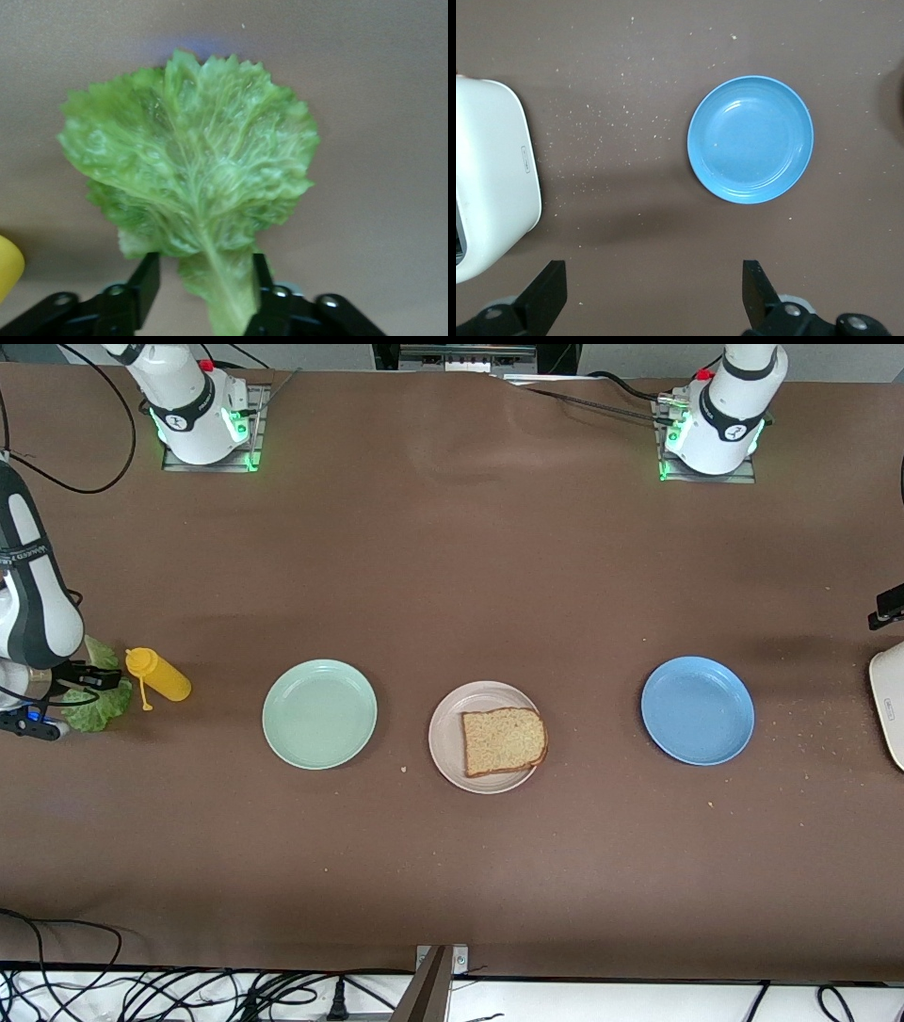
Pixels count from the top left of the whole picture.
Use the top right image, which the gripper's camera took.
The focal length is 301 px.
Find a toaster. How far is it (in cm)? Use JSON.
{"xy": [477, 181], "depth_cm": 30.1}
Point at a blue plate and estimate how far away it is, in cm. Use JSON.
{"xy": [751, 138], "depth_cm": 47.6}
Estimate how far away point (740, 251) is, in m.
0.511
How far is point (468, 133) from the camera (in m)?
0.296
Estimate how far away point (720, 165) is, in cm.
47.7
